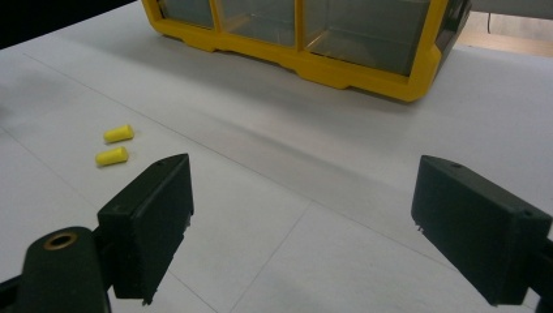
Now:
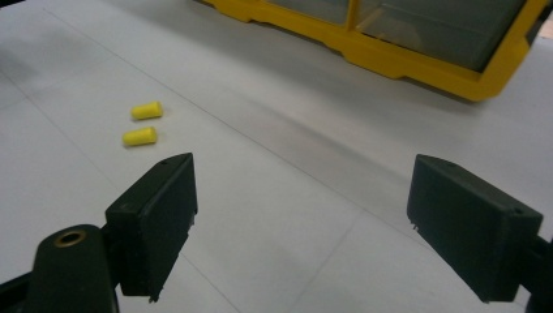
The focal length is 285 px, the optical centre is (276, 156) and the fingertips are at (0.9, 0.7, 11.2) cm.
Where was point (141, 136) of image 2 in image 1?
[113, 155]
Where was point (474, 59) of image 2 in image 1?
[402, 65]
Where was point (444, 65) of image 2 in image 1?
[379, 73]
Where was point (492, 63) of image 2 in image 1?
[414, 67]
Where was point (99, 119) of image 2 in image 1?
[74, 145]
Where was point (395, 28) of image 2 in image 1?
[340, 46]
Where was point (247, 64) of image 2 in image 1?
[211, 87]
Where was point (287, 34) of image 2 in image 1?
[248, 59]
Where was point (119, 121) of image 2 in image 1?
[92, 145]
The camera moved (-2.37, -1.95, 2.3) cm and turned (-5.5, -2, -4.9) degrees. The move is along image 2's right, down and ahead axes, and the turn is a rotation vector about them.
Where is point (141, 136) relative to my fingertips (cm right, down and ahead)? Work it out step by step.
Match in image 1: (113, 155)
Lens distortion: small
With the camera's turn undone = (113, 155) rotated by (5.5, 2, 4.9) degrees = (127, 114)
Disparity in y = 114 - 136 = -22 px
Pixels from centre = 114 - 156 = -42 px
Depth = (focal length * move down - pixels from centre * move ahead) / disparity = (285 * (-1.95) - (-42) * 2.3) / (-22) = (-555.75 - (-96.6)) / (-22) = -459.15 / (-22) = 20.9 cm
Right of the camera = (x - centre x) * depth / focal length = (141 - 276) * 20.9 / 285 = -9.9 cm
Down from the camera = (y - centre y) * depth / focal length = (136 - 156) * 20.9 / 285 = -1.5 cm
Offset = (right, down, depth) - fingertips = (-9.9, -1.5, 20.9) - (0.9, 0.7, 11.2) = (-10.8, -2.2, 9.7) cm
Would the fingertips close on that exact spot? no
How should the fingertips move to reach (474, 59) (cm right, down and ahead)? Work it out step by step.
Match in image 1: (402, 65)
Lens distortion: small
With the camera's turn undone = (402, 65) rotated by (5.5, 2, 4.9) degrees = (428, 44)
Disparity in x = 428 - 474 = -46 px
Pixels from centre = 428 - 276 = 152 px
Depth = (focal length * move right - pixels from centre * move ahead) / disparity = (285 * (-2.37) - 152 * 2.3) / (-46) = (-675.45 - 349.6) / (-46) = -1025.05 / (-46) = 22.3 cm
Right of the camera ≈ 15.7 cm
Down from the camera ≈ -7.6 cm
Offset = (right, down, depth) - fingertips = (15.7, -7.6, 22.3) - (0.9, 0.7, 11.2) = (14.8, -8.3, 11.1) cm
Would the fingertips close on that exact spot? no
